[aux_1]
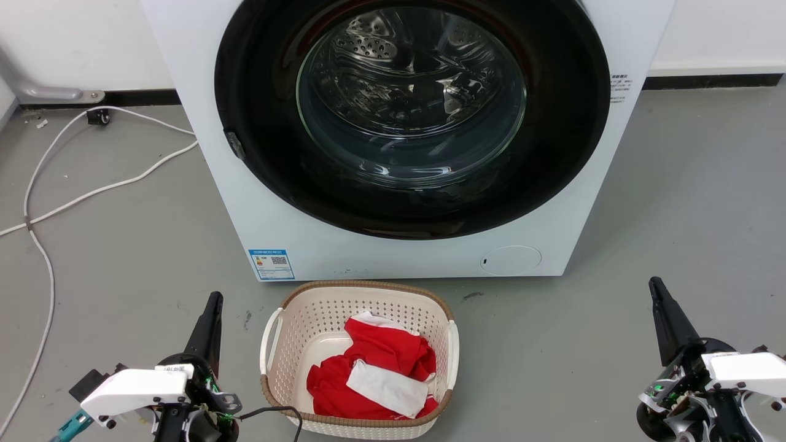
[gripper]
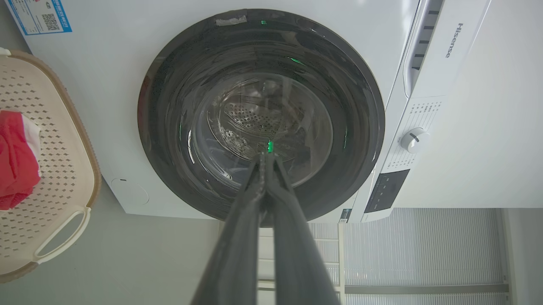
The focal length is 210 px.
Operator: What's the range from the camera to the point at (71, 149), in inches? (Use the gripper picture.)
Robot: 15.7 inches
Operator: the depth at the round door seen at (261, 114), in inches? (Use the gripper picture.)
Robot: 18.8 inches
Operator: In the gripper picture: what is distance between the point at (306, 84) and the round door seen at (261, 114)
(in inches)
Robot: 5.3 inches
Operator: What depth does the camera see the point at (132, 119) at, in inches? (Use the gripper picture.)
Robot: 18.3 inches
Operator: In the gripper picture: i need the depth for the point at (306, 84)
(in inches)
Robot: 15.4 inches
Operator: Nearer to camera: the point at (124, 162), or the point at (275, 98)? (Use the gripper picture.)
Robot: the point at (275, 98)
